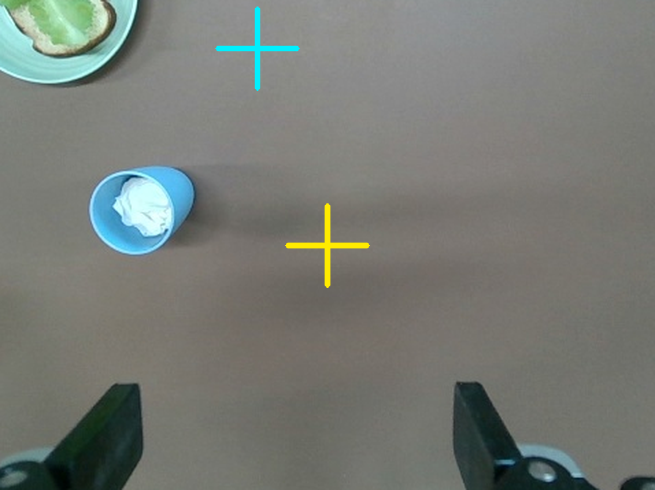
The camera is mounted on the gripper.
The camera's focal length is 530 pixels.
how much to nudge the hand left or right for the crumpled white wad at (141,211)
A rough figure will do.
left by 7 inches
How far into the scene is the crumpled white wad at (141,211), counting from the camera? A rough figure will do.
21 inches
